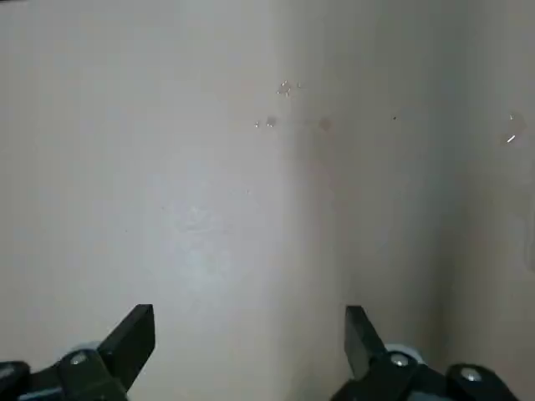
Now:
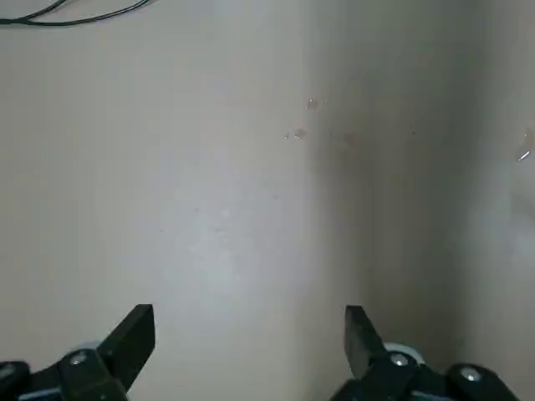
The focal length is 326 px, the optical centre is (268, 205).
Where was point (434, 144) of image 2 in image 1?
[416, 129]
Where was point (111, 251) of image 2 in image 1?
[75, 255]
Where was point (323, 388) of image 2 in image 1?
[309, 387]
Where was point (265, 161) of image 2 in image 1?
[236, 153]
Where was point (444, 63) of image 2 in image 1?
[425, 39]
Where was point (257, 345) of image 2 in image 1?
[237, 347]
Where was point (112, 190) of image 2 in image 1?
[71, 190]
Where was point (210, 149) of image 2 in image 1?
[176, 141]
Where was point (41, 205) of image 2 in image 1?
out of view
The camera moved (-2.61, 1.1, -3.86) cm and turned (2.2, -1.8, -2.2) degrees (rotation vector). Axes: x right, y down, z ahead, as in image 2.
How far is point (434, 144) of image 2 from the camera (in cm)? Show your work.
Match in image 1: (416, 129)
Lens distortion: small
Without the rotation = (416, 129) rotated by (-2.2, 1.8, 2.2) degrees = (430, 147)
Parallax in x = 430 - 434 = -4 px, too small to triangulate
Depth: about 54.7 cm
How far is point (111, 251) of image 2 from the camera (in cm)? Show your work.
Match in image 1: (75, 255)
Lens distortion: small
Without the rotation = (75, 255) rotated by (-2.2, 1.8, 2.2) degrees = (85, 260)
Parallax in x = 85 - 111 = -26 px
Pixels from centre = 85 - 268 = -183 px
Depth = (focal length * move right - pixels from centre * move ahead) / parallax = (326 * (-2.61) - (-183) * (-3.86)) / (-26) = (-850.86 - 706.38) / (-26) = -1557.24 / (-26) = 59.9 cm
